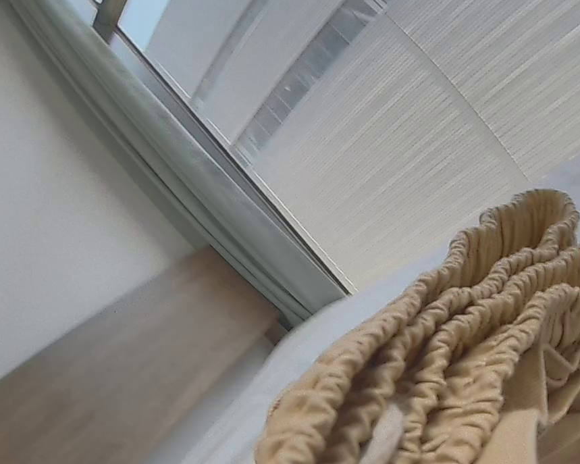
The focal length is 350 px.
Between the spot at pixel (273, 19) and the spot at pixel (150, 102), the one lying at greater depth is the spot at pixel (150, 102).
Measured from the camera, the spot at pixel (244, 130) is 4.1 feet away.
The spot at pixel (285, 179) appears at a camera distance of 4.0 feet.
